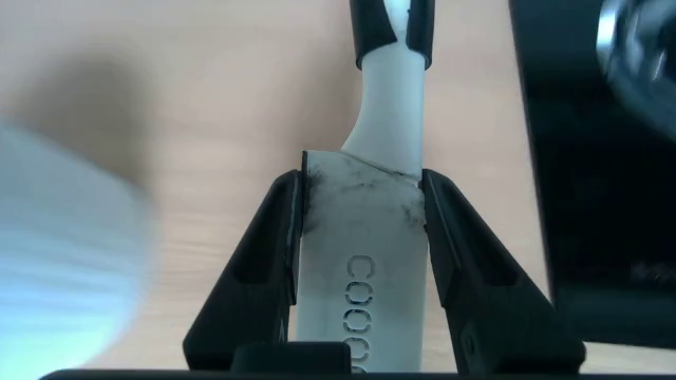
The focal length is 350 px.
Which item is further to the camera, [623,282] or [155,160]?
[155,160]

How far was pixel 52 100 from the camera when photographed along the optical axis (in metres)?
0.390

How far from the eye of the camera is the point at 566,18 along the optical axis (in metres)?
0.346

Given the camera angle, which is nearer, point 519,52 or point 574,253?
point 574,253

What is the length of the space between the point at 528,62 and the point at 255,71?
27.6 cm

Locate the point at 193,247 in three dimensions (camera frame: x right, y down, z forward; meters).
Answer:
(-0.128, 0.050, 0.303)

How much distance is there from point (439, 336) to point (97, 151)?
1.214ft

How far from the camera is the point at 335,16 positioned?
0.378 metres

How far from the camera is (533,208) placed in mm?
283

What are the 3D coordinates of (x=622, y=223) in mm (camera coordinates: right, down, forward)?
(223, 26, 269)

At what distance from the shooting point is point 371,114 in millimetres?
134

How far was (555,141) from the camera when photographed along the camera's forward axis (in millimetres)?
304

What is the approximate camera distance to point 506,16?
0.361 meters

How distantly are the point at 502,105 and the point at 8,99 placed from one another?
554 millimetres

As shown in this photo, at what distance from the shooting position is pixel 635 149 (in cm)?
29.2

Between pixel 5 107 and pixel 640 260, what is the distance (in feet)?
2.132

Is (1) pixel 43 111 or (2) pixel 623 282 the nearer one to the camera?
(2) pixel 623 282

